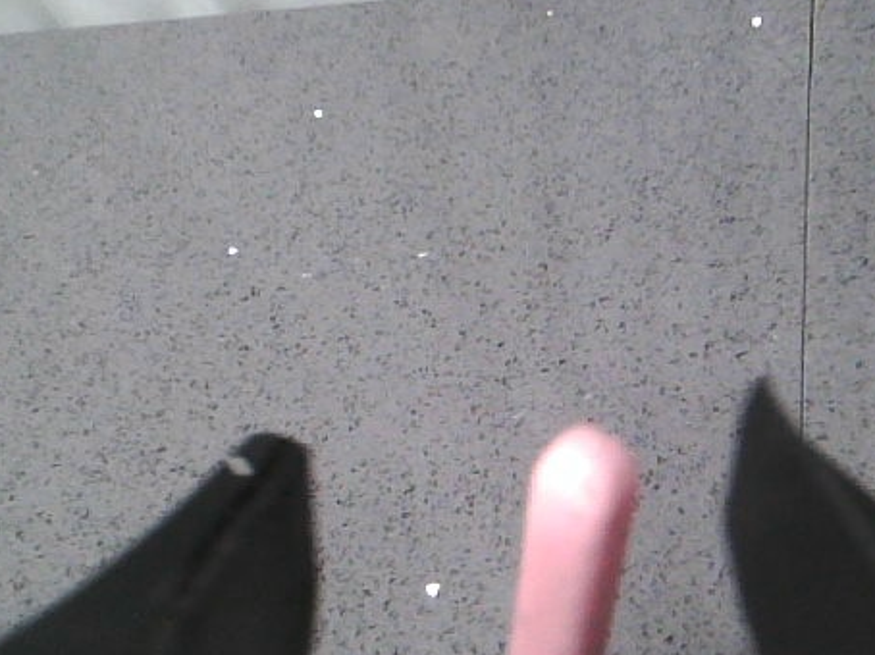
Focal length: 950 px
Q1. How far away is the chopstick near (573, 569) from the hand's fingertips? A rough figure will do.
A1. Something like 4 cm.

